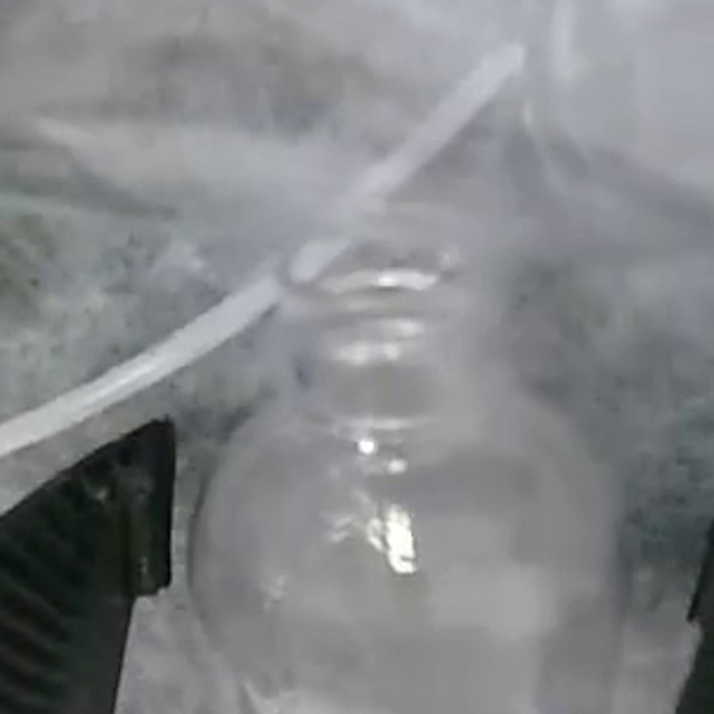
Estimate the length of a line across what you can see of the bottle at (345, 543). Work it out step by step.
Physical size ~ 4.9 cm
Endpoints: (192, 543), (613, 543)
Apparent size = 613 - 192 = 421 px
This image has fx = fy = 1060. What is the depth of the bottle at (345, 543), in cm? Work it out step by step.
Distance from the camera = focal length * physical size / apparent size = 1060 * 4.9 / 421 = 12.3 cm
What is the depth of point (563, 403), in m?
0.117
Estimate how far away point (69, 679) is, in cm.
9.3
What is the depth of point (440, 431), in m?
0.118
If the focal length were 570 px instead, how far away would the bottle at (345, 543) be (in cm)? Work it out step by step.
Distance from the camera = focal length * physical size / apparent size = 570 * 4.9 / 421 = 6.6 cm
